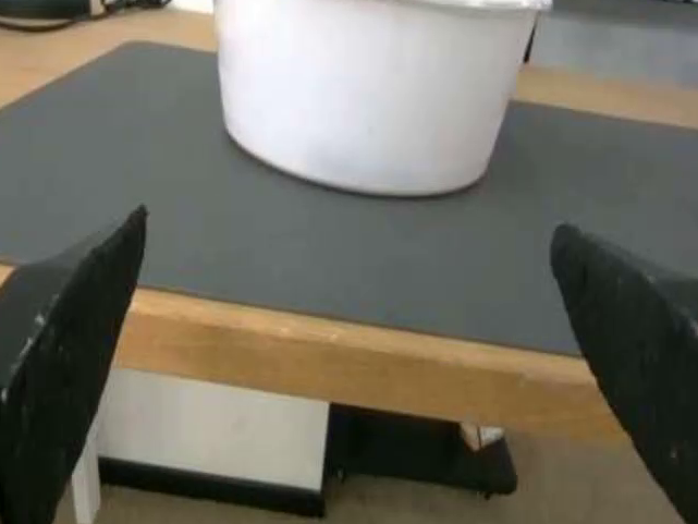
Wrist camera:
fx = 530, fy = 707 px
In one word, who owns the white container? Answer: Unknown
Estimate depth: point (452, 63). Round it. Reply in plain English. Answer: 29 cm from the camera.
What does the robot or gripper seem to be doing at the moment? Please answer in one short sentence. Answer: The open gripper seems to be facing a white container on the table, perhaps to handle it or something in it, though the exact task isn't clear.
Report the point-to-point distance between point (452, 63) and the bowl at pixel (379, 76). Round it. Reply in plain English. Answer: 4 cm
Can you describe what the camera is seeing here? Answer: A white, rounded container sits on a dark grey mat that covers much of a wooden table. Two dark gripper fingers reach in from the left and right edges. Below the table edge there is a brownish floor with a white panel-like object and a low black item.
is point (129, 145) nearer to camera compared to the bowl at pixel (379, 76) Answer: Nope.
